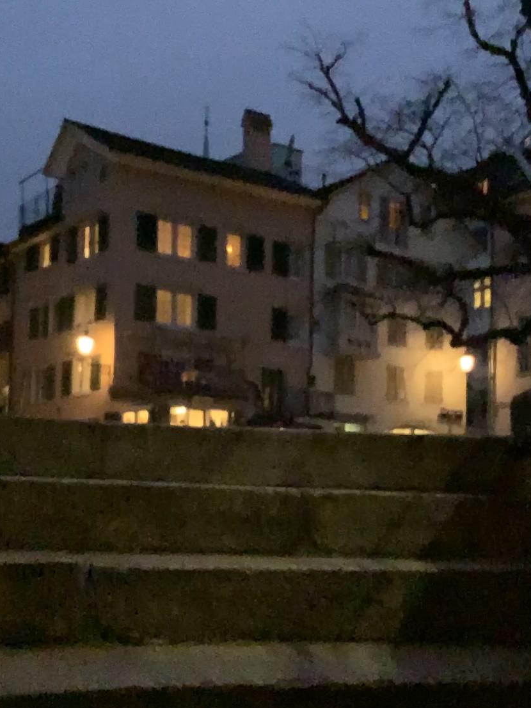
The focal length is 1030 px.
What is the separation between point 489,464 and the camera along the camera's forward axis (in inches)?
112

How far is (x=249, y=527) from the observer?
2.41m

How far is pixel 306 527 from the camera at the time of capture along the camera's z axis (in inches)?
96.7

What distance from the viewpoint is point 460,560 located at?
2.39 m

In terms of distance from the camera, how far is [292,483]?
266 centimetres

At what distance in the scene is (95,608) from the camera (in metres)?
1.96

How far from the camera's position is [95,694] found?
1.63 meters

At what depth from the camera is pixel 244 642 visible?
1967mm

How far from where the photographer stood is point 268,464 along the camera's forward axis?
2.74m
